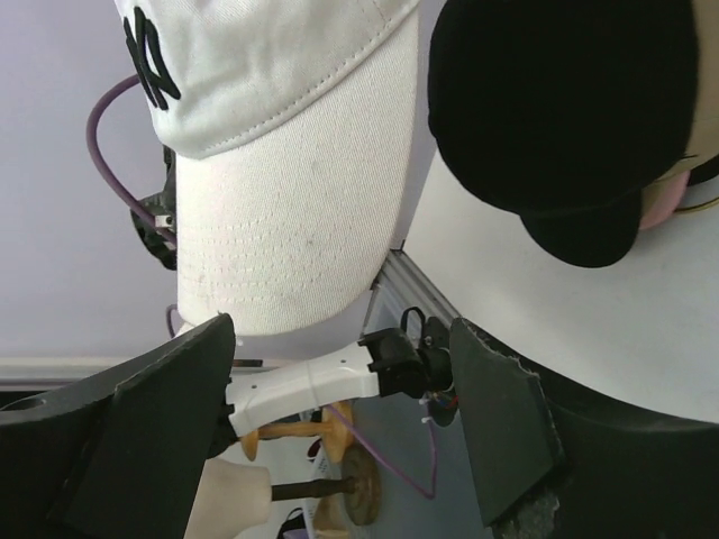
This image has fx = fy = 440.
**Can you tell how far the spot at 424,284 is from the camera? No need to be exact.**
78 cm

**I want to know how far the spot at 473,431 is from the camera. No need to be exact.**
12 cm

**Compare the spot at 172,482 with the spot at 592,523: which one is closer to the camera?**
The spot at 592,523

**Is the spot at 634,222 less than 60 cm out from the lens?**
Yep

